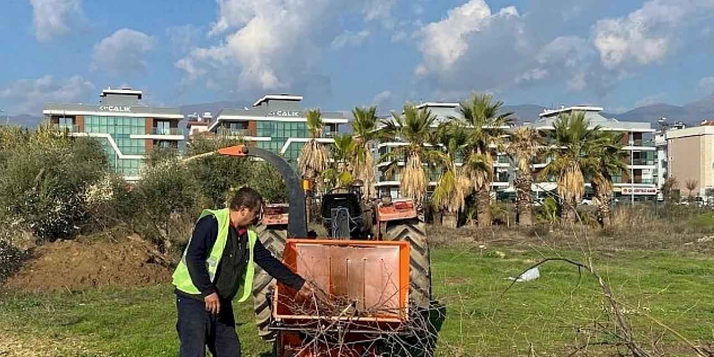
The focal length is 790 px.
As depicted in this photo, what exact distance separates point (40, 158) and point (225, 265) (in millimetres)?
15208

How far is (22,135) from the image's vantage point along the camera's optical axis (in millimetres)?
37531

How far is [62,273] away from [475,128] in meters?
23.4

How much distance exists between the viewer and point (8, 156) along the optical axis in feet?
83.4

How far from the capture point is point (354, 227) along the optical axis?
10.5 m

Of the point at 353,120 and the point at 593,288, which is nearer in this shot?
the point at 593,288

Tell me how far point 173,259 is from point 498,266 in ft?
24.8

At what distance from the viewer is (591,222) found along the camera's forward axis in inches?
504

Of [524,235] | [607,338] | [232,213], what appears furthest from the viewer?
[524,235]

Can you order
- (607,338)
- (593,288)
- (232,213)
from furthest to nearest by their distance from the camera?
(593,288) → (232,213) → (607,338)

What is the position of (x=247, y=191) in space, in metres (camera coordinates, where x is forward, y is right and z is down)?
(6.27, -0.86, 0.10)

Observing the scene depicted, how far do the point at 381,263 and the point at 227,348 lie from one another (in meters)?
1.89

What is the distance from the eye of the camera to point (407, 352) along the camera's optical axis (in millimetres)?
5578

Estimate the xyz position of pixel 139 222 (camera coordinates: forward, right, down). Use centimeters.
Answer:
(1992, -548, 112)

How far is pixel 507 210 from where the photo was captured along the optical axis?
118 ft

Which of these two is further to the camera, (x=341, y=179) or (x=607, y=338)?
(x=341, y=179)

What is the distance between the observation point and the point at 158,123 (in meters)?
74.9

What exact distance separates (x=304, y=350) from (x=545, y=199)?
2435mm

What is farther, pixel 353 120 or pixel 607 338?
pixel 353 120

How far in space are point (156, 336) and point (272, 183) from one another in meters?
23.0

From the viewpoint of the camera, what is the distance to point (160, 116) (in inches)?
2918

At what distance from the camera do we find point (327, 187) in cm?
3322

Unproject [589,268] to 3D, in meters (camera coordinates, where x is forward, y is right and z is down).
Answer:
(4.15, 1.22, 0.47)
